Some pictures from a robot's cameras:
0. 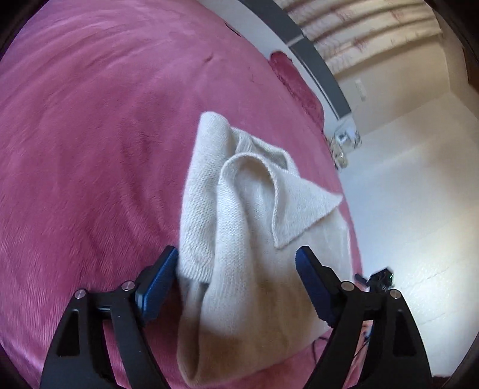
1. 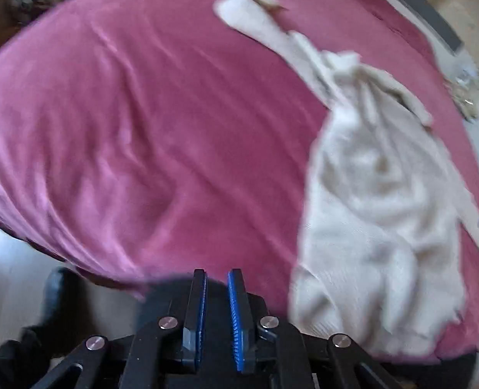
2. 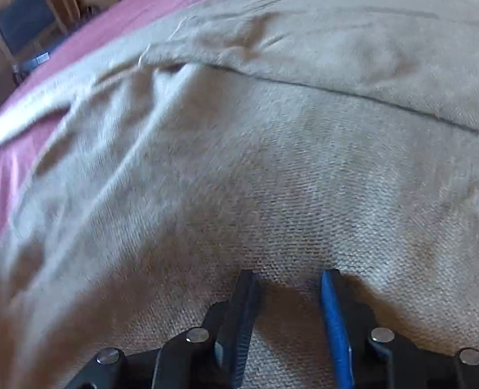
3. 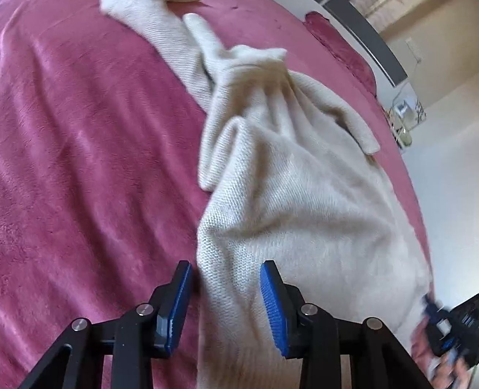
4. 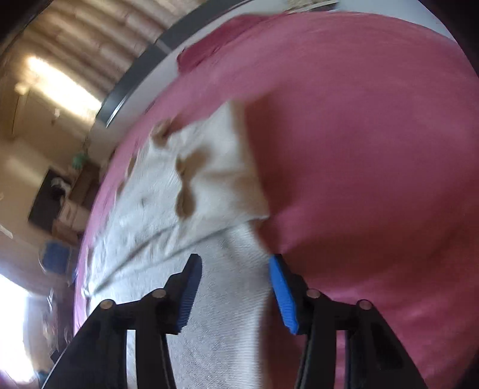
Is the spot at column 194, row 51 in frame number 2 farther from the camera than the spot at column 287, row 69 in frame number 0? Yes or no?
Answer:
No.
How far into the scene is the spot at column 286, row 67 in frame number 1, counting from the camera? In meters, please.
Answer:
0.32 m.
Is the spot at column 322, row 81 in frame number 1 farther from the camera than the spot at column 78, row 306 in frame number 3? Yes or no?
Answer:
Yes.
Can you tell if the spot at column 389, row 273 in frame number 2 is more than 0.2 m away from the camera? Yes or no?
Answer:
No.
